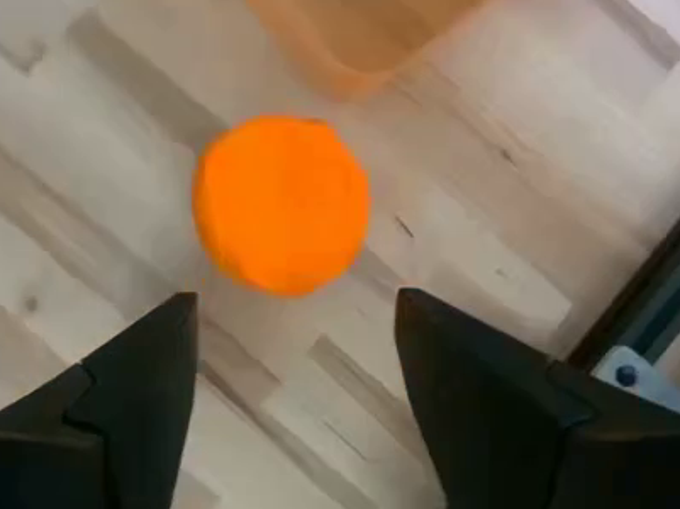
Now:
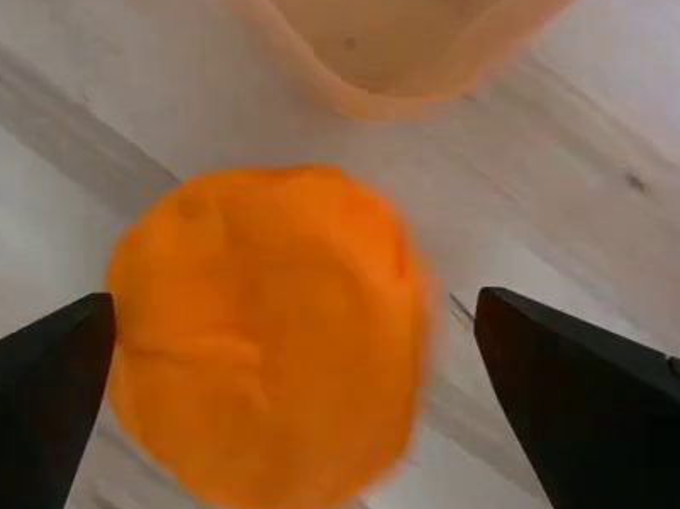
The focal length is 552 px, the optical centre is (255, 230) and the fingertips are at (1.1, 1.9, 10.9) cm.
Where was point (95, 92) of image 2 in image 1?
[182, 74]
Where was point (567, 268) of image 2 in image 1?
[465, 204]
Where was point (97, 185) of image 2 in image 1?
[181, 131]
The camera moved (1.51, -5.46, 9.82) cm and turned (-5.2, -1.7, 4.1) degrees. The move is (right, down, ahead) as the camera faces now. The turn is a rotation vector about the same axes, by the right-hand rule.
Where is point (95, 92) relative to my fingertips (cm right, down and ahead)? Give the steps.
In image 1: (182, 74)
Lens distortion: small
Without the rotation = (182, 74) rotated by (5.2, 1.7, -4.1) degrees = (184, 24)
Parallax in x = 184 - 95 = 89 px
Pixels from centre = 184 - 255 = -71 px
Depth = (focal length * move right - pixels from centre * move ahead) / parallax = (552 * 1.51 - (-71) * 9.82) / 89 = (833.52 - (-697.22)) / 89 = 1530.74 / 89 = 17.2 cm
Right of the camera = (x - centre x) * depth / focal length = (95 - 255) * 17.2 / 552 = -5.0 cm
Down from the camera = (y - centre y) * depth / focal length = (92 - 230) * 17.2 / 552 = -4.3 cm
From the fingertips = (right, down, depth) - fingertips = (-5.0, -4.3, 17.2) - (1.1, 1.9, 10.9) = (-6.1, -6.2, 6.3) cm
If I closed now, would that point be between the fingertips? no
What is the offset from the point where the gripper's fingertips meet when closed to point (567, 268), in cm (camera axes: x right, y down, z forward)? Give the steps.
In image 1: (465, 204)
Lens distortion: small
Without the rotation = (465, 204) rotated by (5.2, 1.7, -4.1) degrees = (482, 137)
Parallax in y = 137 - 268 = -131 px
Pixels from centre = 137 - 230 = -93 px
Depth = (focal length * move down - pixels from centre * move ahead) / parallax = (552 * (-5.46) - (-93) * 9.82) / (-131) = (-3013.92 - (-913.26)) / (-131) = -2100.66 / (-131) = 16.0 cm
Right of the camera = (x - centre x) * depth / focal length = (567 - 255) * 16.0 / 552 = 9.0 cm
Down from the camera = (y - centre y) * depth / focal length = (268 - 230) * 16.0 / 552 = 1.1 cm
From the fingertips = (right, down, depth) - fingertips = (9.0, 1.1, 16.0) - (1.1, 1.9, 10.9) = (7.9, -0.8, 5.1) cm
If I closed now, would that point be between the fingertips? no
